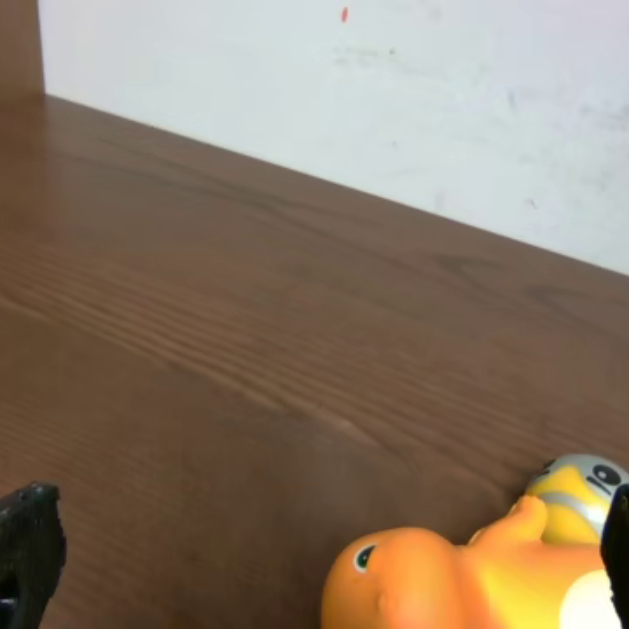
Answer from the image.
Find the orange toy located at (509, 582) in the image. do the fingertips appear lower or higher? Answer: higher
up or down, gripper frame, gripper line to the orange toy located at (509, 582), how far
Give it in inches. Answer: down by 4.3
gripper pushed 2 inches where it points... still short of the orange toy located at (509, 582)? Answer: yes
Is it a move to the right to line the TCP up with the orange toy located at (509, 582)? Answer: yes
